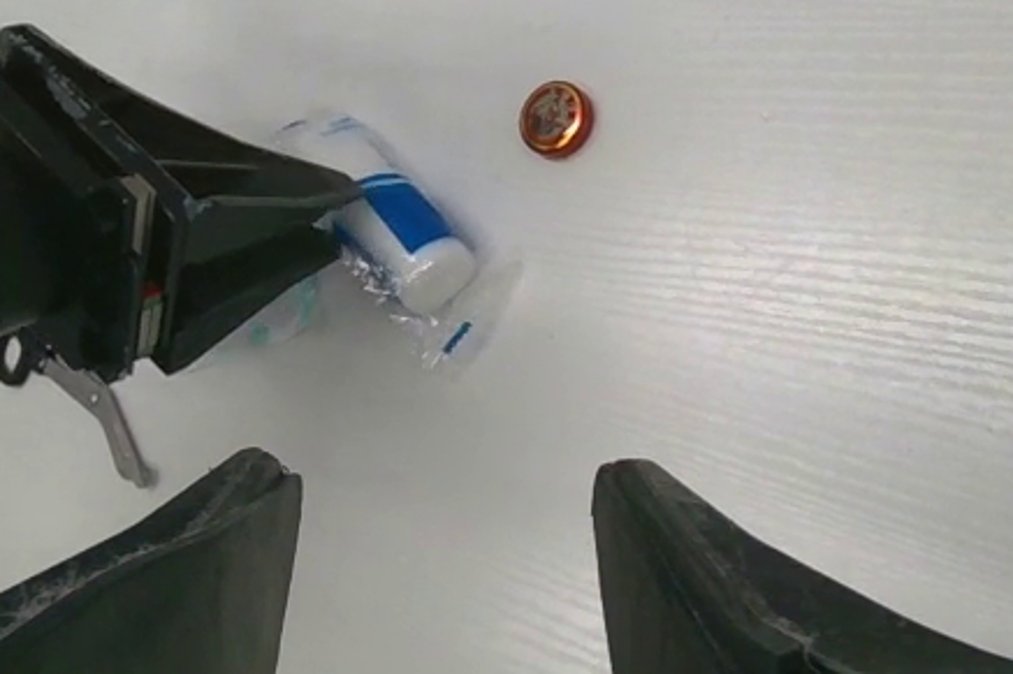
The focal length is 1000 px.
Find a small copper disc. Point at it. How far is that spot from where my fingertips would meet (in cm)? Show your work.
Where the fingertips would meet: pixel (441, 482), depth ≈ 14.9 cm
Small copper disc: pixel (557, 114), depth ≈ 34.2 cm
Ahead = object depth − fingertip depth = 34.2 − 14.9 = 19.3 cm
Right of the fingertips ≈ 3.6 cm
Down from the fingertips ≈ -10.2 cm
Total distance = √(ahead² + right² + down²) = √(19.3² + 3.6² + (-10.2)²) = 22.1 cm
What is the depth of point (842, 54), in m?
0.297
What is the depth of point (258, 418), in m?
0.412
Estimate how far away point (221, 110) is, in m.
0.447
